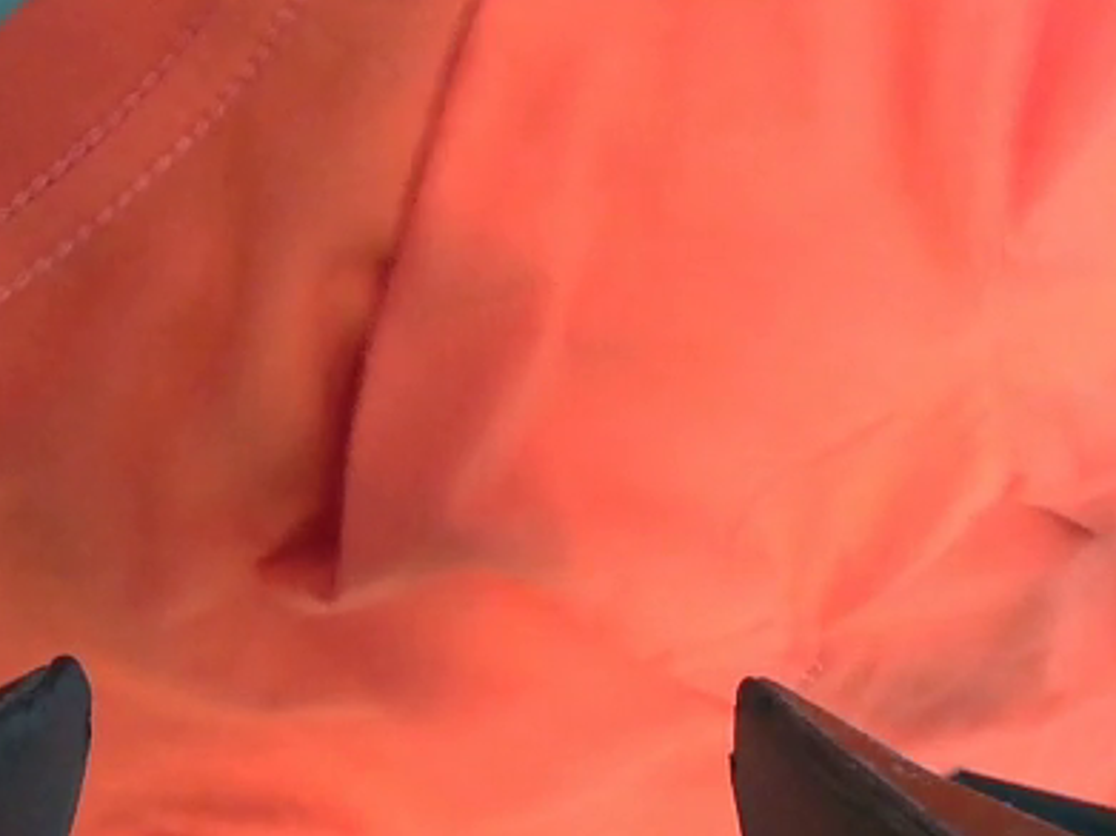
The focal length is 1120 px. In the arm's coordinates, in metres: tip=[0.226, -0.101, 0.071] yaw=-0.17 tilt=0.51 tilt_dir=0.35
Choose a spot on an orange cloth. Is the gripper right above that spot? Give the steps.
Orange cloth: at (446, 320)
Going straight down, the gripper lands at: (264, 473)
Error right in the image ≈ 0.034 m
Error up in the image ≈ 0.022 m
Image right, in the arm's axes = (cos(yaw), sin(yaw)) = (cos(-0.17), sin(-0.17)) = (0.986, -0.169)
Image up, in the arm's axes = (-sin(yaw), cos(yaw)) = (0.169, 0.986)
Move = error right * image right + error up * image up = 0.034 * (0.986, -0.169) + 0.022 * (0.169, 0.986) = (0.037, 0.016) m
Goal = tip + move = (0.226, -0.101) + (0.037, 0.016) = (0.263, -0.085) m
Length of the move = sqrt(0.037^2 + 0.016^2) = 0.040 m
Lined up (within 0.02 m)? 0.040 >= 0.02, so no
